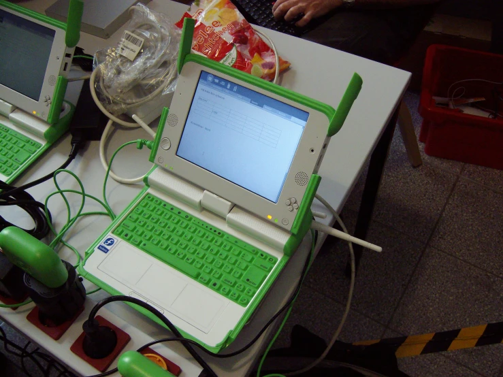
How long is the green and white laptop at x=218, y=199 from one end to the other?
Estimated 33.9 centimeters.
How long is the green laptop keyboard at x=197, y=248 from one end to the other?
Estimated 19.7 centimeters.
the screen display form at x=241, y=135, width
The screen display form at x=241, y=135: about 15.2 centimeters.
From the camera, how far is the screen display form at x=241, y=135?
Roughly 80.8 centimeters from the viewpoint.
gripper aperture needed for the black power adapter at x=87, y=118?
Close to 5.4 centimeters.
